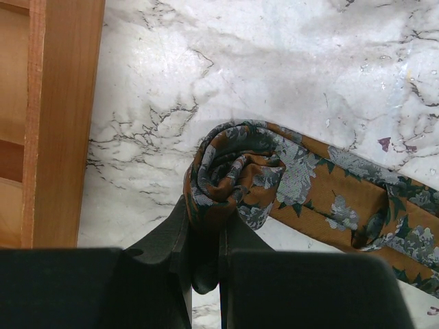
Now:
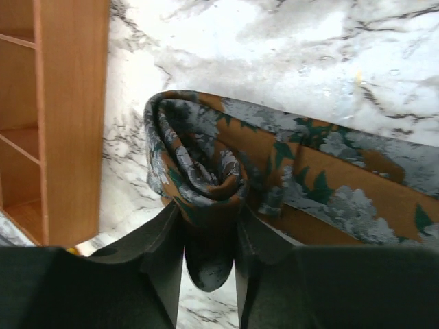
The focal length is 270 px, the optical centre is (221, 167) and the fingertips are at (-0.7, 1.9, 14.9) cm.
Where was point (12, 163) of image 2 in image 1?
out of view
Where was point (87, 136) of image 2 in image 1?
[76, 139]
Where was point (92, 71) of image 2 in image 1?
[88, 50]
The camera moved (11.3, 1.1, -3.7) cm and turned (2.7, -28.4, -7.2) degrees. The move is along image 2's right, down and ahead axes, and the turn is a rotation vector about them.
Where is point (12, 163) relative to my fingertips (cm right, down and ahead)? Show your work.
Same point in image 1: out of view, so can't triangulate
Depth ≈ 25.9 cm
Right of the camera ≈ -20.4 cm
Down from the camera ≈ -0.4 cm
From the fingertips = (right, down, depth) − fingertips = (-20.4, -0.4, 25.9) − (-0.7, 1.9, 14.9) = (-19.7, -2.3, 11.0) cm
If I closed now, would that point be between the fingertips? no
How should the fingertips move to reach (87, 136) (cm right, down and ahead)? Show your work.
Same point in image 1: (76, 139)
Lens distortion: small
Corrected for the turn = (76, 139) rotated by (-2.7, 28.4, 7.2) degrees = (225, 147)
Parallax in x = 225 − 87 = 138 px
Pixels from centre = 225 − 221 = 4 px
Depth = (focal length × move right − pixels from centre × move ahead) / parallax = (270 × 11.3 − 4 × (-3.7)) / 138 = (3051 − (-14.8)) / 138 = 3065.8 / 138 = 22.2 cm
Right of the camera ≈ -11.2 cm
Down from the camera ≈ -2.6 cm
From the fingertips = (right, down, depth) − fingertips = (-11.2, -2.6, 22.2) − (-0.7, 1.9, 14.9) = (-10.5, -4.5, 7.3) cm
If I closed now, would that point be between the fingertips? no
